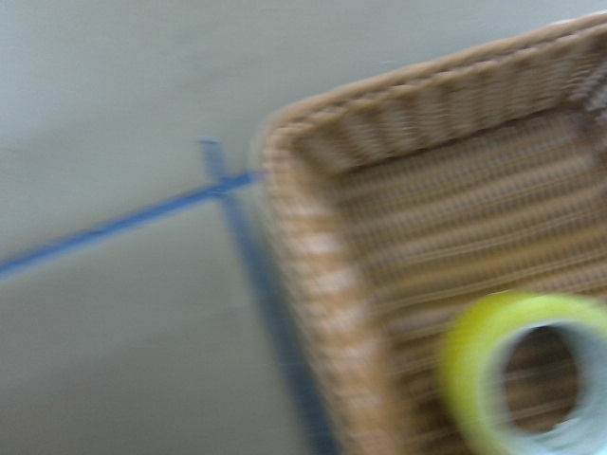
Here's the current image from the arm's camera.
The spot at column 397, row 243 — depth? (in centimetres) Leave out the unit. 28.6
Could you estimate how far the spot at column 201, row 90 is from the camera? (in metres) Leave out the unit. 0.312
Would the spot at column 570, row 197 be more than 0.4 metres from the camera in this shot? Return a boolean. false
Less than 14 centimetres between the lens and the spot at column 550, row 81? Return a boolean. false
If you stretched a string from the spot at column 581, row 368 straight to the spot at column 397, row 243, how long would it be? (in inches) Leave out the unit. 5.4
